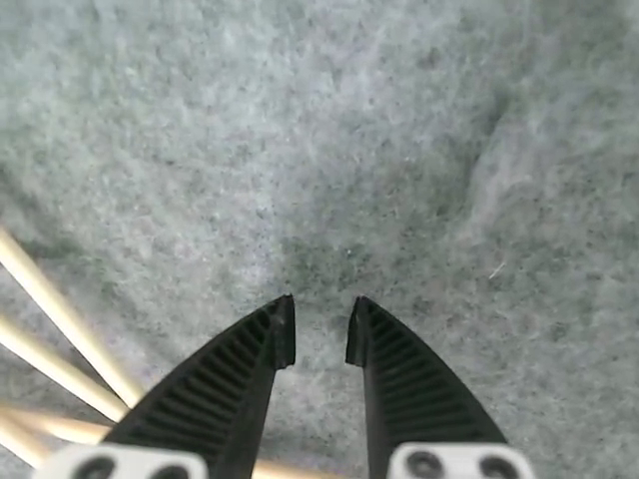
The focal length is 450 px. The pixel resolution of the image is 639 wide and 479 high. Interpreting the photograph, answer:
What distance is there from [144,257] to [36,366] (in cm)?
4.6

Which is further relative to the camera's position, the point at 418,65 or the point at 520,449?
the point at 520,449

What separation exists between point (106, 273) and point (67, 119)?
0.042 m

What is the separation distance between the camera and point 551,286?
124 mm

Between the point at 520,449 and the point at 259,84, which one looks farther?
the point at 520,449

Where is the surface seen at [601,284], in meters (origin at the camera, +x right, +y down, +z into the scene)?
(0.075, 0.012, 0.124)

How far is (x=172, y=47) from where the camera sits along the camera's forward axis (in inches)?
4.47

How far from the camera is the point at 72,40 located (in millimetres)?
113

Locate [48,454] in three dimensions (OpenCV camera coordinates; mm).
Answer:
(-79, 60, 126)

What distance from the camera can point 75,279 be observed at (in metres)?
0.127

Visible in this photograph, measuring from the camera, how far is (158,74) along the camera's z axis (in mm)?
115

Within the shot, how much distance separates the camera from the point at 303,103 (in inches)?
4.58

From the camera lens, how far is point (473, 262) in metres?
0.123

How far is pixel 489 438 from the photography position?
81 millimetres

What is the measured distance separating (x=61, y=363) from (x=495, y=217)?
12.9 centimetres

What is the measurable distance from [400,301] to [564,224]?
1.90 inches

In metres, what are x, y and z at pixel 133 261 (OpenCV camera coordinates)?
(-0.055, 0.006, 0.126)

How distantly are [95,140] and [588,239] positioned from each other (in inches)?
5.27

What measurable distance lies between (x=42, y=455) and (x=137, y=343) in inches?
1.52

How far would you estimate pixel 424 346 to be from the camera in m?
0.104
